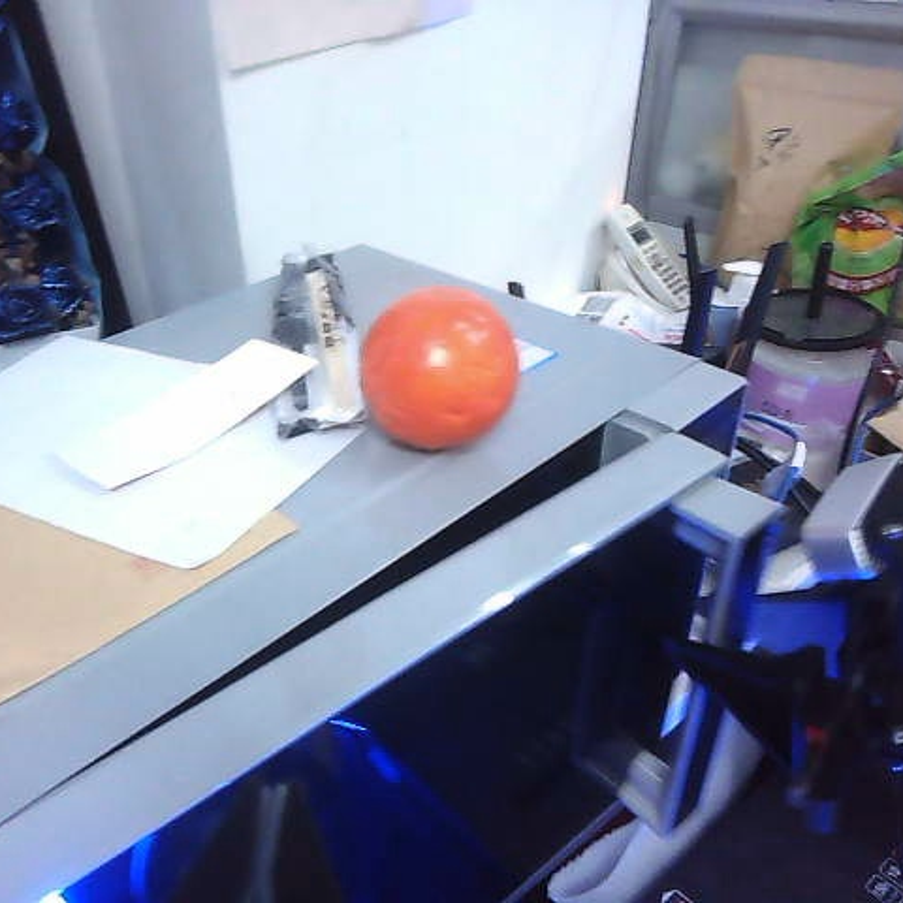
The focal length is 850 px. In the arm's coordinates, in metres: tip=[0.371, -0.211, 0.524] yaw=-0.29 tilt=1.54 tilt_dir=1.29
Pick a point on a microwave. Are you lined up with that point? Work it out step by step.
Microwave: at (117, 659)
Going straight down, the gripper lands: below the picture
Offset right in the picture ~ -0.095 m
Offset up in the picture ~ 0.170 m
Picture right, in the arm's axes = (cos(yaw), sin(yaw)) = (cos(-0.29), sin(-0.29)) = (0.958, -0.286)
Picture up, in the arm's axes = (-sin(yaw), cos(yaw)) = (0.286, 0.958)
Move = offset right * picture right + offset up * picture up = -0.095 * (0.958, -0.286) + 0.170 * (0.286, 0.958) = (-0.042, 0.190) m
Target = tip + move = (0.371, -0.211) + (-0.042, 0.190) = (0.329, -0.021) m
Length of the move = sqrt((-0.042)**2 + 0.190**2) = 0.195 m
Lined up (within 0.02 m)? 0.195 >= 0.02, so no
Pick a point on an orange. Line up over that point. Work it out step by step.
Orange: at (439, 367)
Going straight down, the gripper lands: below the picture
Offset right in the picture ~ 0.035 m
Offset up in the picture ~ 0.282 m
Picture right, in the arm's axes = (cos(yaw), sin(yaw)) = (cos(-0.29), sin(-0.29)) = (0.958, -0.286)
Picture up, in the arm's axes = (-sin(yaw), cos(yaw)) = (0.286, 0.958)
Move = offset right * picture right + offset up * picture up = 0.035 * (0.958, -0.286) + 0.282 * (0.286, 0.958) = (0.114, 0.260) m
Target = tip + move = (0.371, -0.211) + (0.114, 0.260) = (0.485, 0.049) m
Length of the move = sqrt(0.114**2 + 0.260**2) = 0.284 m
Lined up before moving (within 0.02 m)? 0.284 >= 0.02, so no
